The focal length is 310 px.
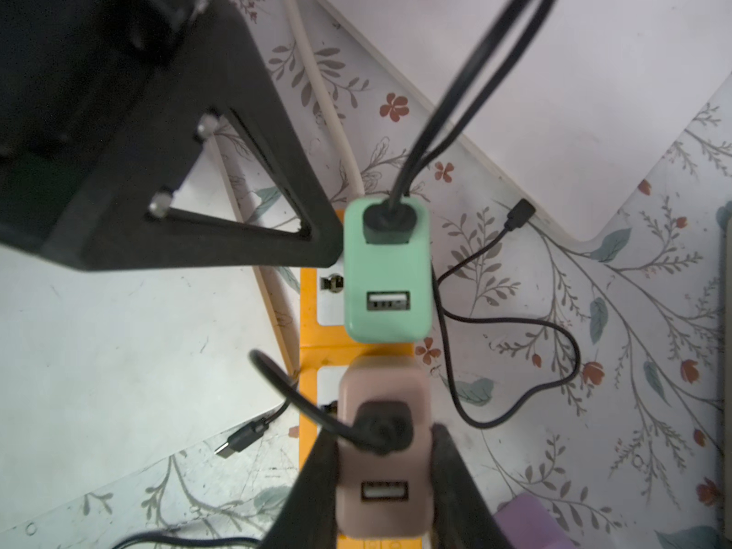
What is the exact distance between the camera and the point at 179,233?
0.077 meters

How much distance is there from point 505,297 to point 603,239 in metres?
0.065

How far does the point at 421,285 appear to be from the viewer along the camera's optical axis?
8.6 centimetres

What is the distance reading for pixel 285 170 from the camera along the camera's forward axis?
0.297 ft

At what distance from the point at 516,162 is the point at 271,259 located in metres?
0.134

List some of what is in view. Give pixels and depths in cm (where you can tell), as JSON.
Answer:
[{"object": "orange power strip", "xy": [309, 304], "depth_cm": 13.0}, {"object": "black cable", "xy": [278, 381]}, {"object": "mint-green charger", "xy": [386, 284], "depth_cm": 8.6}, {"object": "pink charger", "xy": [384, 514], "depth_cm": 7.1}]

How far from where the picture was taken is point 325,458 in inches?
2.81

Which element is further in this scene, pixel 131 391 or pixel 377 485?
pixel 131 391

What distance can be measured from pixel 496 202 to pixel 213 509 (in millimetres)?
206

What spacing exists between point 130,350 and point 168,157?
11.8cm

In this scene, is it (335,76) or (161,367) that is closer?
(161,367)

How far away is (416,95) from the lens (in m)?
0.170

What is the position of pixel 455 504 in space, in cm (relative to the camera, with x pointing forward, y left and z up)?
(6.0, -1.8, -4.2)

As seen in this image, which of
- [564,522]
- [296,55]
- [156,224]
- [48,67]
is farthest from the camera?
[296,55]

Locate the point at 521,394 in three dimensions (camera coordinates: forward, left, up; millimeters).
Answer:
(156, -82, -58)

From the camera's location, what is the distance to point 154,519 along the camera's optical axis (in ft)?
0.509

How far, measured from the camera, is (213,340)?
0.150 metres

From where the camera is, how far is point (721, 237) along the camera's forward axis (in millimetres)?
162
